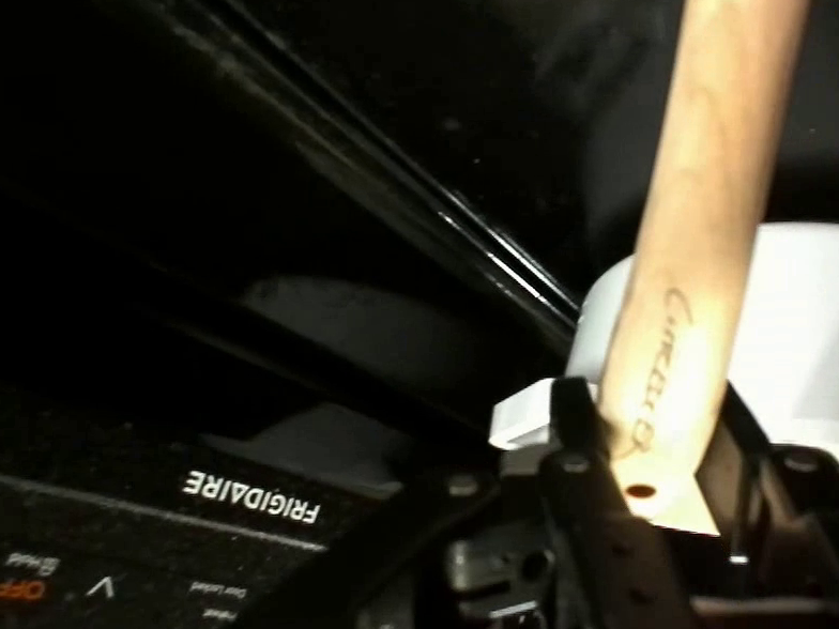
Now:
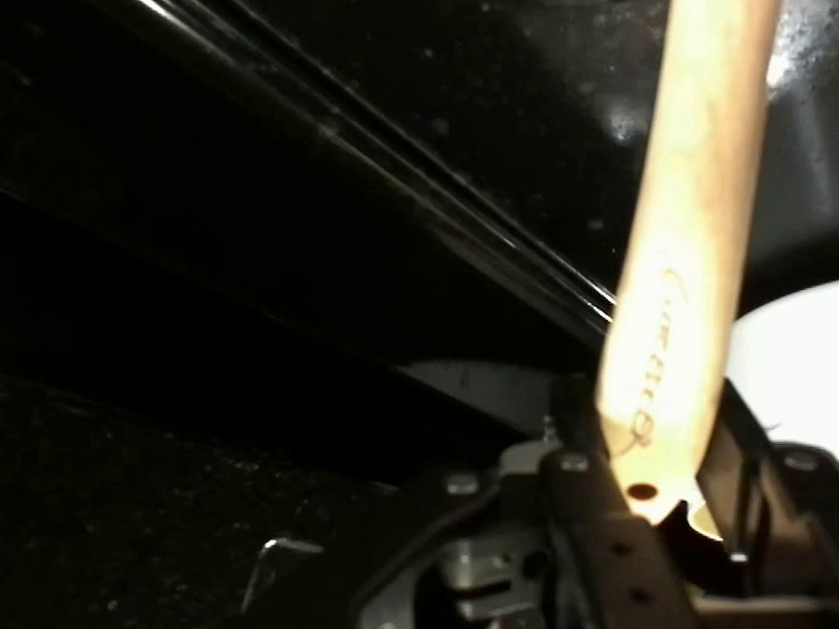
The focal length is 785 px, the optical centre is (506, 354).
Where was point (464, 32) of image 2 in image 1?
out of view
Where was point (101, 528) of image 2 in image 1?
out of view
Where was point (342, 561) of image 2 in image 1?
on the gripper
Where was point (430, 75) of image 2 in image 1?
out of view
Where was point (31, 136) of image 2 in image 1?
out of view
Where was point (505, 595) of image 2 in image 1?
on the gripper
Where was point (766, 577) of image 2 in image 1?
on the gripper
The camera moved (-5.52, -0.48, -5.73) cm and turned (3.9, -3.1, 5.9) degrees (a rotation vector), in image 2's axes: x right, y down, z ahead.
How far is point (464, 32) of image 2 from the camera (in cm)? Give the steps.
Match in image 1: out of view, so can't triangulate
Estimated depth ≈ 29.1 cm
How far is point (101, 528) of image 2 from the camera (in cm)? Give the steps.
Match in image 1: out of view, so can't triangulate
Estimated depth ≈ 22.1 cm
